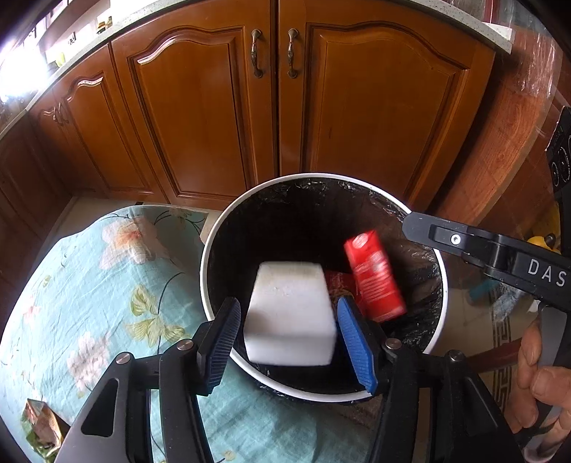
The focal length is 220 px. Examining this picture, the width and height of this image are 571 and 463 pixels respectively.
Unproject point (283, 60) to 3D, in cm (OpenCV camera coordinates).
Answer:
(-0.5, -31.2, 33.6)

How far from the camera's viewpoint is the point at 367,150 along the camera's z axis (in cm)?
46.1

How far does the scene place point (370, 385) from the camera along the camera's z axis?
62mm

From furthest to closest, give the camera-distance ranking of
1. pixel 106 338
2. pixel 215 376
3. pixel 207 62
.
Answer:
pixel 207 62, pixel 106 338, pixel 215 376

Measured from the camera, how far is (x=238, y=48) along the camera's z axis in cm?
32.2

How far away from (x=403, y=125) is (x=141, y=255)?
0.495m

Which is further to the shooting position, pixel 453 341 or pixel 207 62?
pixel 453 341

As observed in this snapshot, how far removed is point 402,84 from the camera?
1.052 ft

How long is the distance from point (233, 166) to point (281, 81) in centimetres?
26.6

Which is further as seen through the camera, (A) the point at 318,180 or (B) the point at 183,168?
(B) the point at 183,168

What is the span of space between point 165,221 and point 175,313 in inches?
6.79

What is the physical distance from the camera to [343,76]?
0.341 metres

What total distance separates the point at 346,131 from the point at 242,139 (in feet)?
0.775

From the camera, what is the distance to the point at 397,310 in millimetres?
165

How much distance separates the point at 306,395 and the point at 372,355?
0.065 metres

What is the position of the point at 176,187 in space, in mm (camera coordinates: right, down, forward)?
(-354, -144, 686)

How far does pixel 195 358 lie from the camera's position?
0.227ft

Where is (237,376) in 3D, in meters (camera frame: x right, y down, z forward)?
(-0.038, 0.113, 0.152)

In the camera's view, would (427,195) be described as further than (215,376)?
Yes

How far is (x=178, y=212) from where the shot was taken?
35.5 centimetres

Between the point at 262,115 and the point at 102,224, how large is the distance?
368 millimetres

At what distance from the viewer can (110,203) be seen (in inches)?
34.91

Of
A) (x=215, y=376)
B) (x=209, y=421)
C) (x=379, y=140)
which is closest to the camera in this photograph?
(x=215, y=376)
